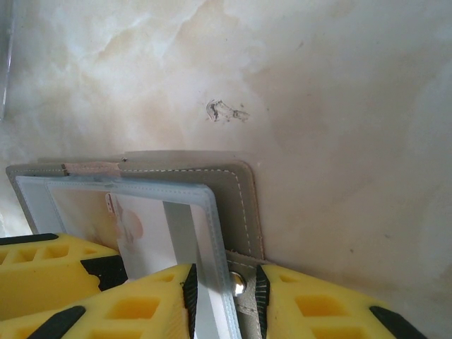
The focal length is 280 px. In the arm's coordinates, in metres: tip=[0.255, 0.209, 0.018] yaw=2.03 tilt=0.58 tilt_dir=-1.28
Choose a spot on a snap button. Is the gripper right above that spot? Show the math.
Snap button: at (239, 284)
Spot straight below the gripper: (227, 277)
Error right in the image ≈ 0.003 m
Error up in the image ≈ -0.004 m
Image right, in the arm's axes = (cos(yaw), sin(yaw)) = (cos(2.03), sin(2.03)) = (-0.443, 0.896)
Image up, in the arm's axes = (-sin(yaw), cos(yaw)) = (-0.896, -0.443)
Move = error right × image right + error up × image up = 0.003 × (-0.443, 0.896) + (-0.004) × (-0.896, -0.443) = (0.002, 0.004) m
Goal = tip + move = (0.255, 0.209) + (0.002, 0.004) = (0.257, 0.213) m
Distance to move = √(0.002² + 0.004²) = 0.004 m
Lined up (within 0.02 m)? 0.004 < 0.02, so yes
